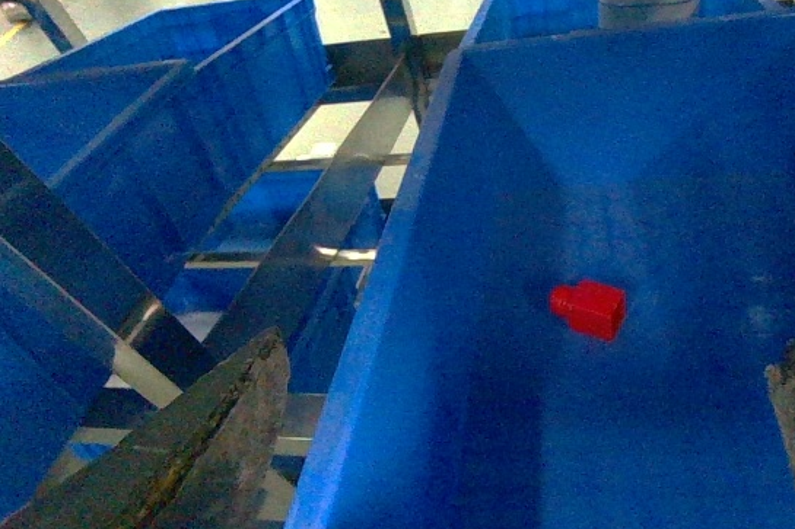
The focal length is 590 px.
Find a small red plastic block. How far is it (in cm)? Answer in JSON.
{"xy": [591, 305], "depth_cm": 46.2}
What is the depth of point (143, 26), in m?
1.027
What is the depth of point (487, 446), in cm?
41.5
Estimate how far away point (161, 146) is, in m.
0.599
